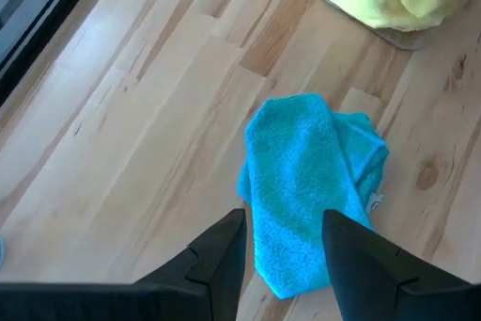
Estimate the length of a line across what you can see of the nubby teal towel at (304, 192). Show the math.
True size ~ 19.3 cm
Edge pixels: (280, 298), (325, 103)
Size in the image = sqrt((325 - 280)**2 + (298 - 103)**2) = 200 px
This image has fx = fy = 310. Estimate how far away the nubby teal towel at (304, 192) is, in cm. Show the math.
Depth = focal length * true size / size in the image = 310 * 19.3 / 200 = 29.9 cm
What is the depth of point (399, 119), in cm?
32.1
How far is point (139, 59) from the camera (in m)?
0.365
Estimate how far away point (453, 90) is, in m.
0.323
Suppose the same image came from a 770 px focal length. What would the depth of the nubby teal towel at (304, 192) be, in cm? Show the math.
Depth = focal length * true size / size in the image = 770 * 19.3 / 200 = 74.3 cm
